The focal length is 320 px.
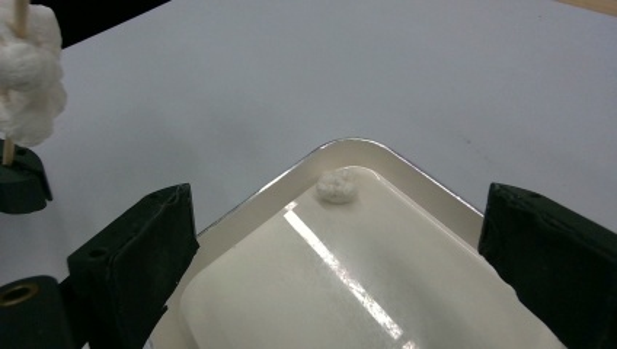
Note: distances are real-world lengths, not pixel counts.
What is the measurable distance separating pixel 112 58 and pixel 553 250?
0.392 metres

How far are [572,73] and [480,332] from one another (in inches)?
7.51

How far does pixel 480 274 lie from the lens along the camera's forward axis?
146mm

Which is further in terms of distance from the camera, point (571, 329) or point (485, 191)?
point (485, 191)

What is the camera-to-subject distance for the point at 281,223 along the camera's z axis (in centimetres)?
17.9

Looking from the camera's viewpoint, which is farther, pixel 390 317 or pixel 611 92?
pixel 611 92

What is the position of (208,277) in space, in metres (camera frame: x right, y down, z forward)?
(-0.053, 0.055, 0.168)

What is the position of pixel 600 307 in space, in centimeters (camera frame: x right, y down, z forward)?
(5.6, 2.6, 6.0)

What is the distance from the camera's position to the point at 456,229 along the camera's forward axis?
0.157m

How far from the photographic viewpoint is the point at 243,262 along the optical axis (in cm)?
17.0

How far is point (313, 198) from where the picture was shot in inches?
7.31

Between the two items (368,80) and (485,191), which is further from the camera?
(368,80)

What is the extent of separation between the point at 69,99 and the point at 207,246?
241 millimetres

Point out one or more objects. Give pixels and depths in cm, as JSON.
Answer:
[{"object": "tray", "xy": [408, 163], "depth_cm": 16.7}]

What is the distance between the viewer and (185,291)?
0.536 feet

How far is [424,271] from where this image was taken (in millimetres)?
151

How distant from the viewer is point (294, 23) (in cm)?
31.2

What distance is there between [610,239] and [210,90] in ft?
0.867
